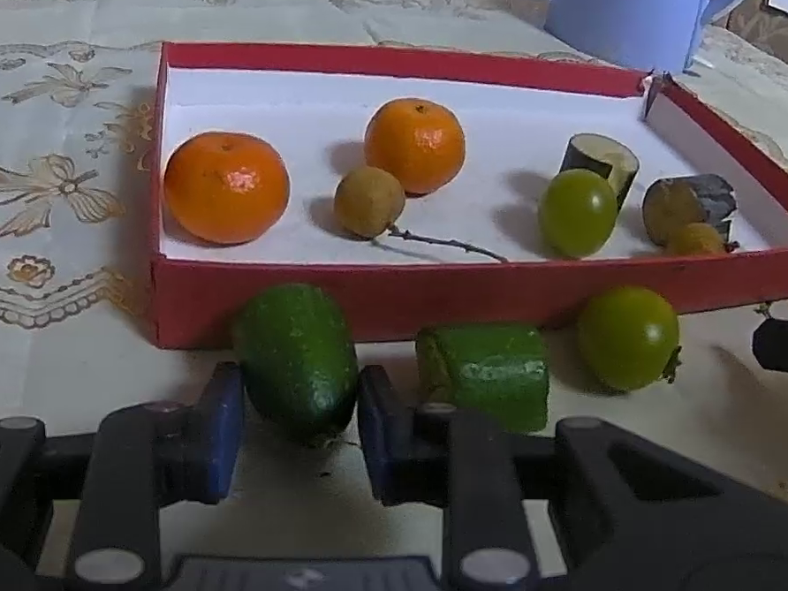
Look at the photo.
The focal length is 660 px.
<question>Which way should the camera pan to push the shallow red cardboard tray at x=201, y=285 further from the centre of the view, left or right? Format: JSON</question>
<answer>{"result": "right"}</answer>
<question>If the image were flipped only top to bottom, which side of the round green fruit at x=579, y=202 would the small tan longan-like fruit at x=368, y=198 be on, right or left? Format: JSON</question>
<answer>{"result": "left"}</answer>
<question>Moving the round green fruit at x=579, y=202 the least distance sideways to touch a side border, which border, right or left, would it touch? Format: JSON</question>
<answer>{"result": "right"}</answer>
